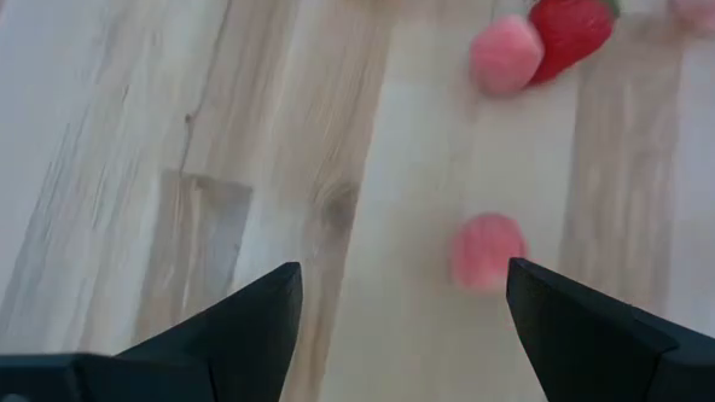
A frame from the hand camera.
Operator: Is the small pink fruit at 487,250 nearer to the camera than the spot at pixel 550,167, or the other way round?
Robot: the small pink fruit at 487,250
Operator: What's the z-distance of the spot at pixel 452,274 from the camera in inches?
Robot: 6.3 in
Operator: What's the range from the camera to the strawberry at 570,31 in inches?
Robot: 6.0 in
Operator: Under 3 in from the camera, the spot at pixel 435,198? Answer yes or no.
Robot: no
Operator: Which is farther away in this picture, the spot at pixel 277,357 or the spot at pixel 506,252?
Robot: the spot at pixel 506,252
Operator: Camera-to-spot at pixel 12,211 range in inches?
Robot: 6.5 in
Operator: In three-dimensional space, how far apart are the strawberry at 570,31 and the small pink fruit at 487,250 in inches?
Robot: 3.7 in
